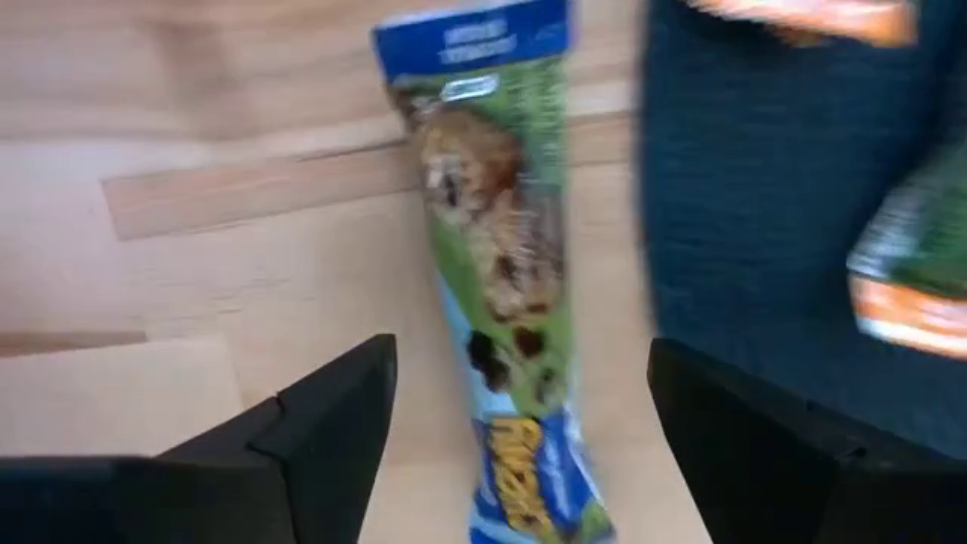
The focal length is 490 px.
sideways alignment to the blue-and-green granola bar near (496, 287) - Left by 0.8 cm
